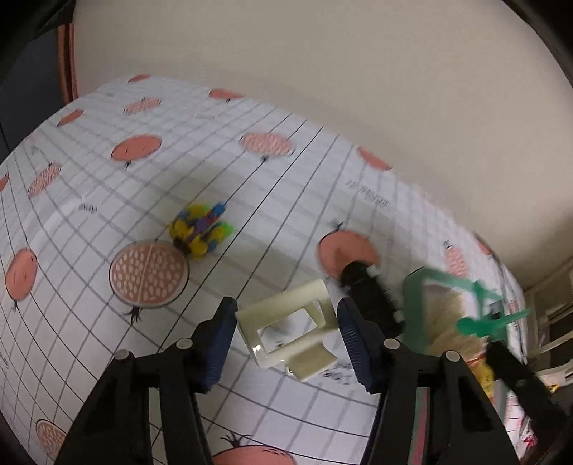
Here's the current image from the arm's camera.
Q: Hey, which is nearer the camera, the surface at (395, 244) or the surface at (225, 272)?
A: surface at (225, 272)
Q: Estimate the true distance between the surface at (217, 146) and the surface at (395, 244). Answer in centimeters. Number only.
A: 24.3
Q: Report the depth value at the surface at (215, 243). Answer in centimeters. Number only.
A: 15.9
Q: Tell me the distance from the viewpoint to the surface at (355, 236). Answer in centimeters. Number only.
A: 22.2
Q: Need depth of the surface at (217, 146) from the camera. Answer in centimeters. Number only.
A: 24.2
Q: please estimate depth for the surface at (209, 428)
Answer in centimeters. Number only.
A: 10.5
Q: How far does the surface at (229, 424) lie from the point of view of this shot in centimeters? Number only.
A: 11.0
